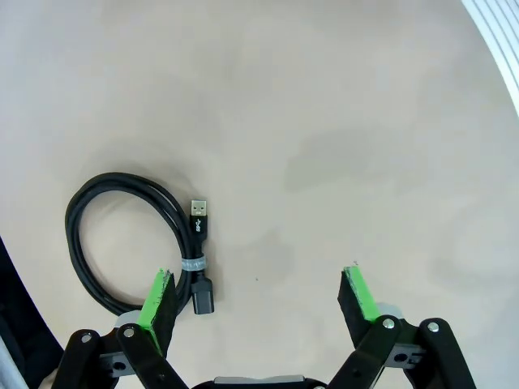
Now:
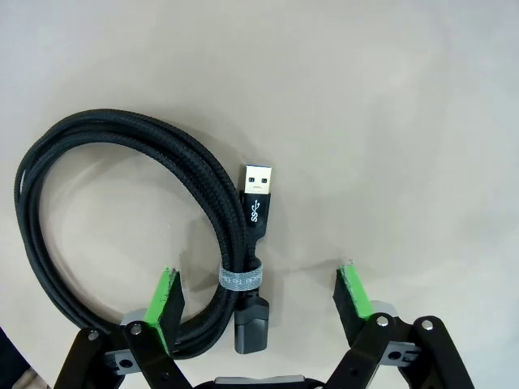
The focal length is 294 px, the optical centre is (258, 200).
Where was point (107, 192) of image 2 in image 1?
[121, 218]
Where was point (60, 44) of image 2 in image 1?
[88, 131]
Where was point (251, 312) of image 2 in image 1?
[200, 285]
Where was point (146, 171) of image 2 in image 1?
[141, 205]
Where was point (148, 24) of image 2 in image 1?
[136, 123]
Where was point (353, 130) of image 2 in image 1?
[249, 176]
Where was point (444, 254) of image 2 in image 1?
[331, 251]
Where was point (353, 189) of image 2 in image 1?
[254, 210]
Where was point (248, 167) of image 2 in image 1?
[192, 201]
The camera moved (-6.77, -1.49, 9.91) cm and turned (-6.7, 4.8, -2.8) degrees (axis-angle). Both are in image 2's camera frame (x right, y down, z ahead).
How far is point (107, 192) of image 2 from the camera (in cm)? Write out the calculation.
In image 1: (121, 218)
Lens distortion: too large to triangulate
Estimated depth ≈ 14.0 cm
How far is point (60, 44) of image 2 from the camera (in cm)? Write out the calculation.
In image 1: (88, 131)
Lens distortion: too large to triangulate
Estimated depth ≈ 11.8 cm
